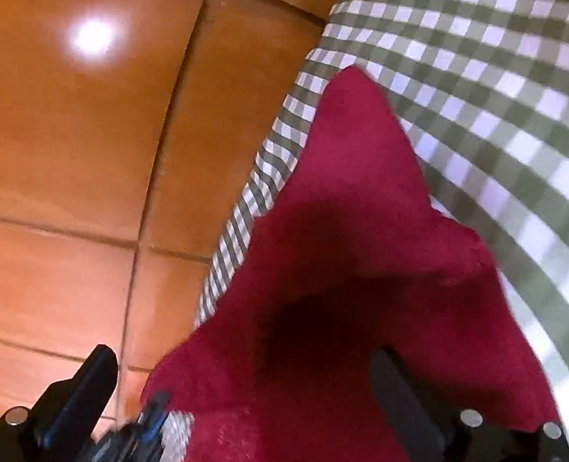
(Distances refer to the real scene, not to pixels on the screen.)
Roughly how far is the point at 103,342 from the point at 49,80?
1.670 feet

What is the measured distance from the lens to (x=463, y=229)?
0.440 feet

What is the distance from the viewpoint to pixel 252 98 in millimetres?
367

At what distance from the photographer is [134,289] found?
0.508 m

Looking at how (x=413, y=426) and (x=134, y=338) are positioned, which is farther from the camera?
(x=134, y=338)

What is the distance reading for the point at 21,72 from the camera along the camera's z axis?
26.0cm

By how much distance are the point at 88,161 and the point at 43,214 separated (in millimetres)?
120

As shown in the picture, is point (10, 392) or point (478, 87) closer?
point (478, 87)

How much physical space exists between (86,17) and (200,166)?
0.785ft

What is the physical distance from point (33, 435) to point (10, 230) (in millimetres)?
491

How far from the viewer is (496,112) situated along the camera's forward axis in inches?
5.18

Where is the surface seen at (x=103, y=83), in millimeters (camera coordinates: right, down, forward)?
(-198, -174, 308)

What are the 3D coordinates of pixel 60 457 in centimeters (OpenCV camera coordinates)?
(-5.8, 6.0, 5.7)

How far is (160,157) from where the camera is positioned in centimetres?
38.8

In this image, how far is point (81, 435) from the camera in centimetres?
7.0

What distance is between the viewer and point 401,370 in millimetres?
88

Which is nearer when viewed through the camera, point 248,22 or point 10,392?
point 248,22
